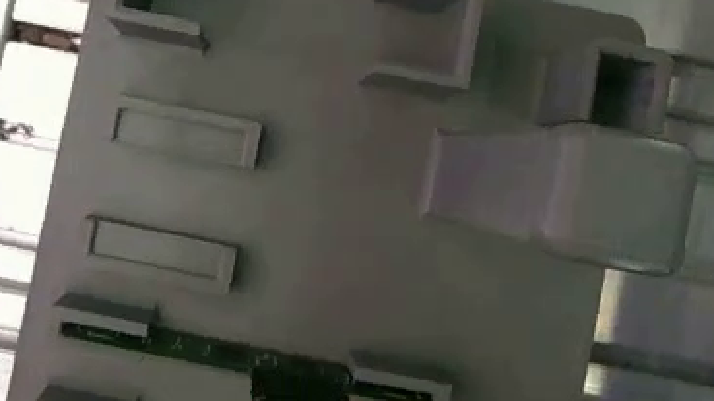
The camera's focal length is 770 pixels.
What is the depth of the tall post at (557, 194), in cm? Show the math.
Real size ≈ 2.6 cm
Endpoints: (546, 246), (573, 125)
Apparent size = √((573 - 546)² + (246 - 125)²) = 124 px
Distance from the camera = focal length × real size / apparent size = 770 × 2.6 / 124 = 16.1 cm
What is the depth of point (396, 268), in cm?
29.6
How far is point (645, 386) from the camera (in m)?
0.30
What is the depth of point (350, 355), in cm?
29.1
